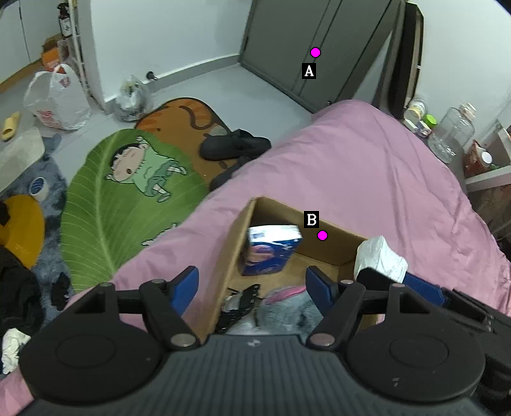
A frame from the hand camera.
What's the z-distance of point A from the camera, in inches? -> The camera is 38.9 inches from point A.
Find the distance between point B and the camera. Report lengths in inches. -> Its depth is about 9.7 inches.
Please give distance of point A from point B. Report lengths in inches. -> Roughly 45.5 inches.
